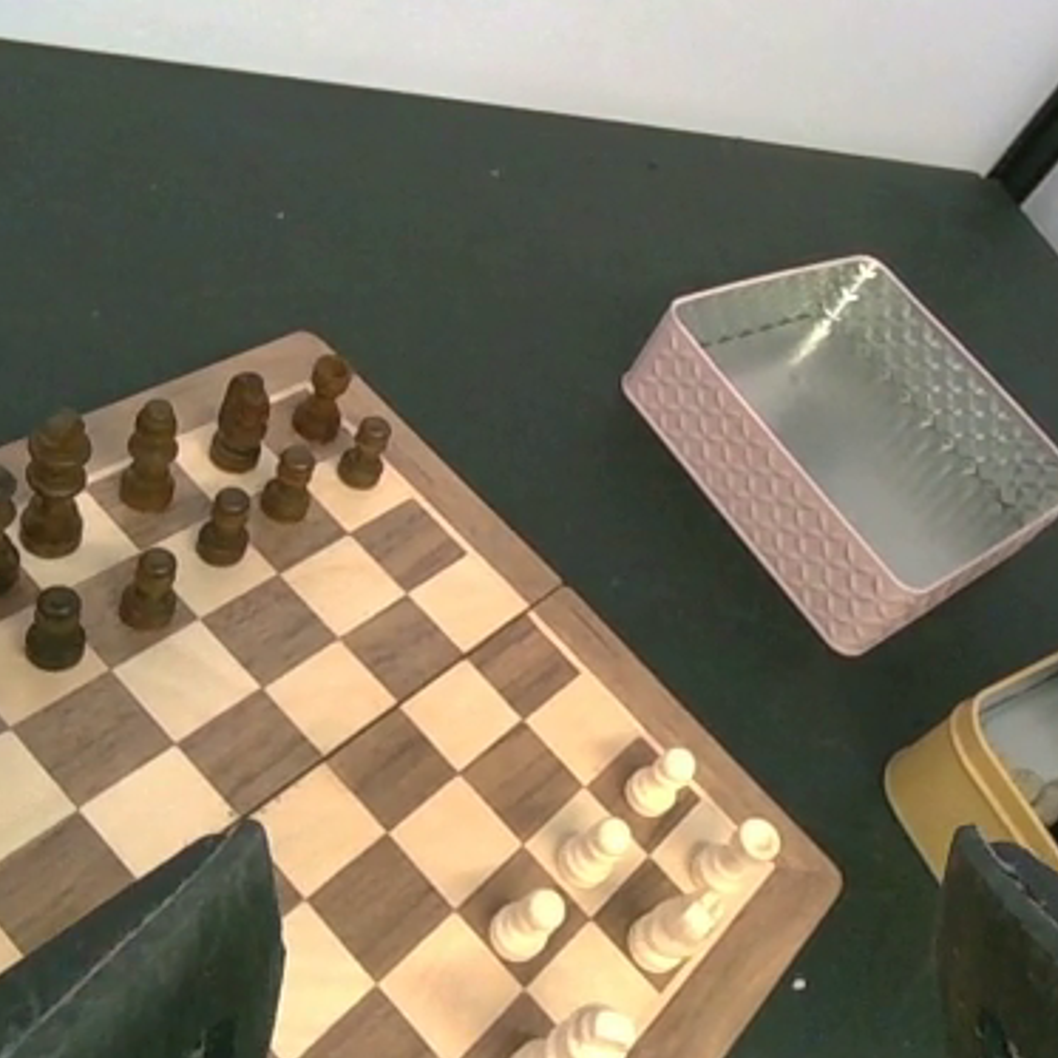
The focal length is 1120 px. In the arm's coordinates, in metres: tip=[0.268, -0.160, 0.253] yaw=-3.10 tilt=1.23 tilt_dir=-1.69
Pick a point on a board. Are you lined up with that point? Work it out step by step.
Board: pixel (390, 690)
Where the gripper would land if lowered straight down: below the image
Offset right in the image ≈ 0.017 m
Offset up in the image ≈ 0.156 m
Image right, in the arm's axes = (cos(yaw), sin(yaw)) = (cos(-3.10), sin(-3.10)) = (-0.999, -0.042)
Image up, in the arm's axes = (-sin(yaw), cos(yaw)) = (0.042, -0.999)
Move = offset right × image right + offset up × image up = 0.017 × (-0.999, -0.042) + 0.156 × (0.042, -0.999) = (-0.010, -0.157) m
New position = tip + move = (0.268, -0.160) + (-0.010, -0.157) = (0.258, -0.317) m
Distance to move = √((-0.010)² + (-0.157)²) = 0.157 m
Lined up (within 0.02 m)? 0.157 ≥ 0.02, so no
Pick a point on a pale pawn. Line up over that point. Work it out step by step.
Pale pawn: pixel (529, 920)
Where the gripper would land if lowered straight down: below the image
Offset right in the image ≈ 0.060 m
Offset up in the image ≈ 0.083 m
Image right, in the arm's axes = (cos(yaw), sin(yaw)) = (cos(-3.10), sin(-3.10)) = (-0.999, -0.042)
Image up, in the arm's axes = (-sin(yaw), cos(yaw)) = (0.042, -0.999)
Move = offset right × image right + offset up × image up = 0.060 × (-0.999, -0.042) + 0.083 × (0.042, -0.999) = (-0.056, -0.085) m
New position = tip + move = (0.268, -0.160) + (-0.056, -0.085) = (0.212, -0.245) m
Distance to move = √((-0.056)² + (-0.085)²) = 0.102 m
Lined up to begin with (within 0.02 m)? 0.102 ≥ 0.02, so no
